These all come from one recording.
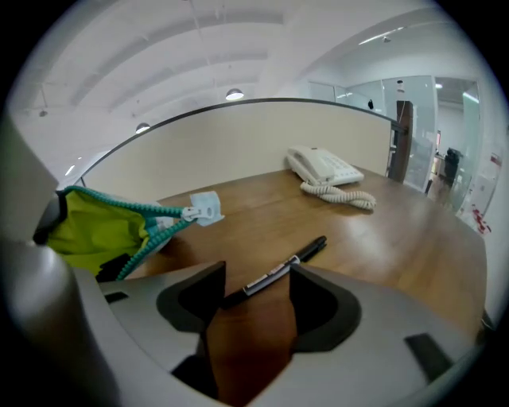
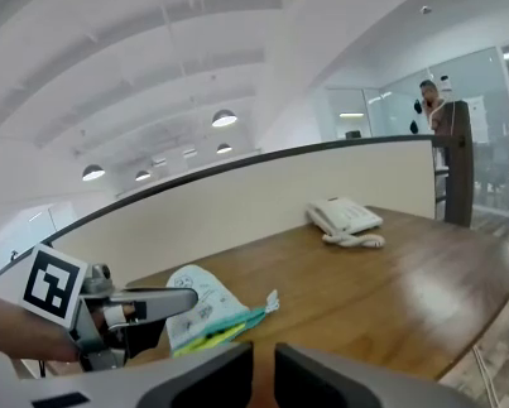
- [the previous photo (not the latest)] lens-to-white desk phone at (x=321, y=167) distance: 10 inches
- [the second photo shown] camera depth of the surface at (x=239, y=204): 25 inches
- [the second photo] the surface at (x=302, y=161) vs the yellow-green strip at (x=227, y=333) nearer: The yellow-green strip at (x=227, y=333)
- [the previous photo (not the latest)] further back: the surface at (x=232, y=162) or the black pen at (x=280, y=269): The surface at (x=232, y=162)
